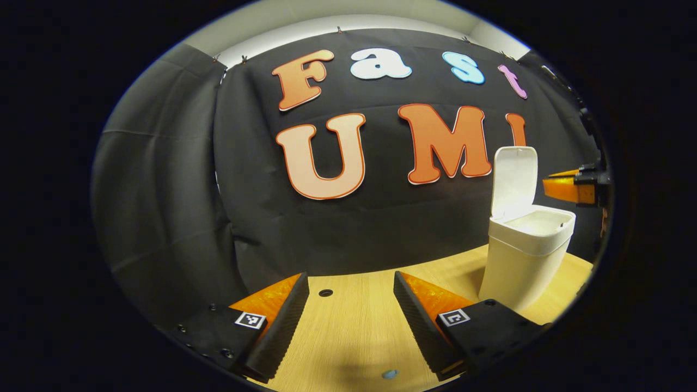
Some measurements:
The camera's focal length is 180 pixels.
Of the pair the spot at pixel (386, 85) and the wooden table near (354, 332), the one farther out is the spot at pixel (386, 85).
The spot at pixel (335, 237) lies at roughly 587 mm from the camera.
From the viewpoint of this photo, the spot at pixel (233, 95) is 501 mm away.
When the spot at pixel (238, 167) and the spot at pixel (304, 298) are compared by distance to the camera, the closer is the spot at pixel (304, 298).
